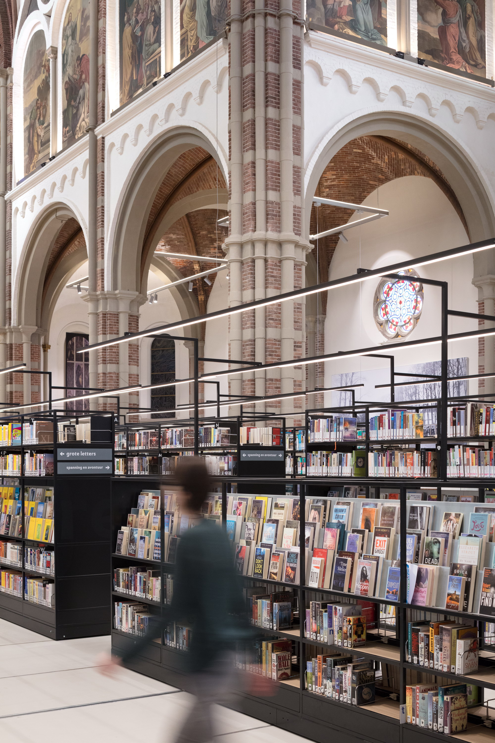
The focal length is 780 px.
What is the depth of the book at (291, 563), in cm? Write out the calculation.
Edge pixels: (291, 546), (291, 583)
True span ≈ 20.7 cm
Span in the image = 583 − 546 = 37 px
Distance = focal length × true span ÷ span in the image = 780 × 20.7 ÷ 37 = 436.4 cm
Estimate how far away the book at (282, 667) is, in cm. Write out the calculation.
Edge pixels: (281, 651), (281, 679)
True span ≈ 16.1 cm
Span in the image = 679 − 651 = 28 px
Distance = focal length × true span ÷ span in the image = 780 × 16.1 ÷ 28 = 448.5 cm
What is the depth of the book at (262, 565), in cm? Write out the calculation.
Edge pixels: (263, 547), (260, 578)
True span ≈ 18.4 cm
Span in the image = √((263 − 260)² + (578 − 547)²) = 31 px
Distance = focal length × true span ÷ span in the image = 780 × 18.4 ÷ 31 = 463.0 cm
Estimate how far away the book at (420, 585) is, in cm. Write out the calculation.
Edge pixels: (422, 565), (419, 605)
True span ≈ 18.5 cm
Span in the image = √((422 − 419)² + (605 − 565)²) = 40 px
Distance = focal length × true span ÷ span in the image = 780 × 18.5 ÷ 40 = 360.8 cm
